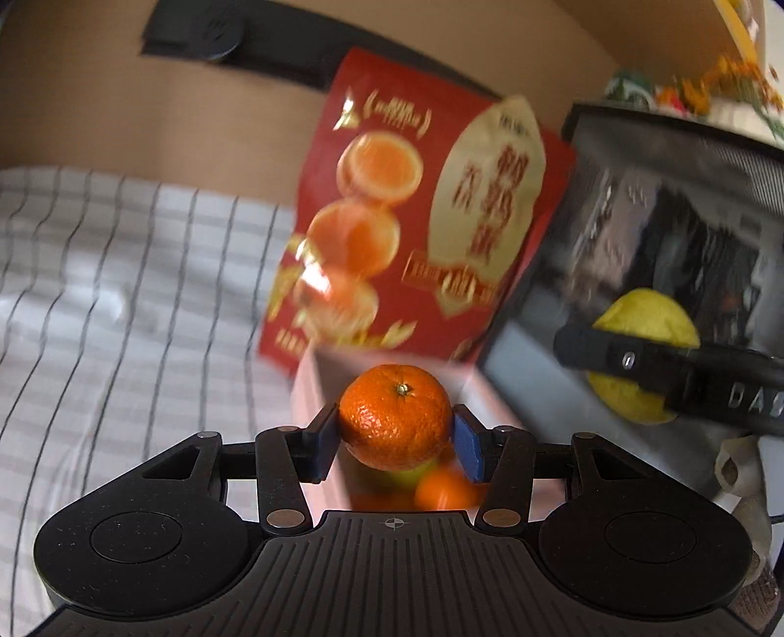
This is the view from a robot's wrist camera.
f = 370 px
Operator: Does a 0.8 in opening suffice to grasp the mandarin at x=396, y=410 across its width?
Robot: No
